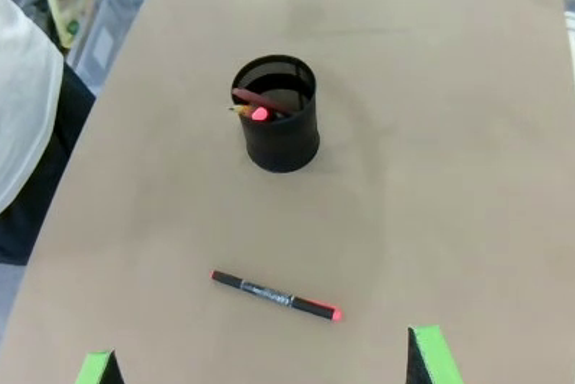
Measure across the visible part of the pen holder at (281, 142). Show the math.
Real size ≈ 12.4 cm
Edge pixels: (267, 56), (294, 170)
Size in the image = √((294 − 267)² + (170 − 56)²) = 117 px
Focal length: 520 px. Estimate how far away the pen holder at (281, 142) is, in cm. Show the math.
Depth = focal length × real size / size in the image = 520 × 12.4 / 117 = 55.1 cm
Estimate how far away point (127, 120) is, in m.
0.628
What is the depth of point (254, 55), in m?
0.644
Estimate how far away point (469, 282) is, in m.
0.494
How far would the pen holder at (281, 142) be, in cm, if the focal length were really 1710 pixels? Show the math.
Depth = focal length × real size / size in the image = 1710 × 12.4 / 117 = 181.2 cm
